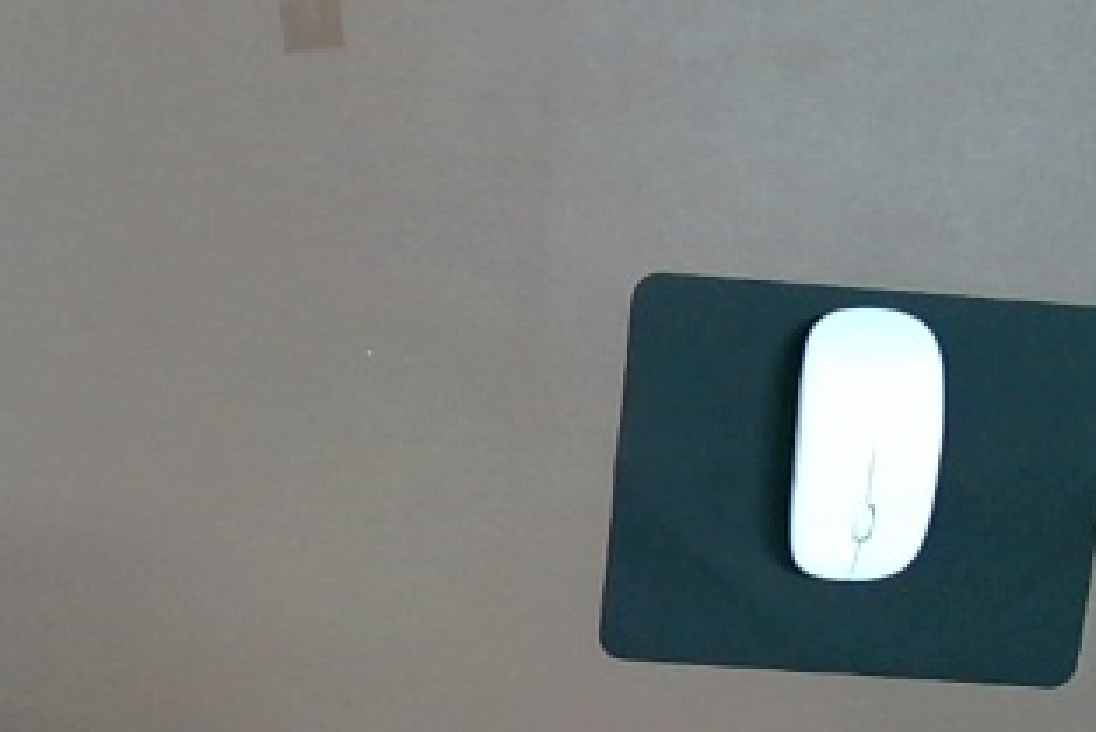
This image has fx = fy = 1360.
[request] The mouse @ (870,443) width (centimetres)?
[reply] 5.9 centimetres
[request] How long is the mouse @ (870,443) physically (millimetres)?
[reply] 110 millimetres
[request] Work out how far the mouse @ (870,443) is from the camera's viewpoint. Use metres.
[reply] 0.547 metres
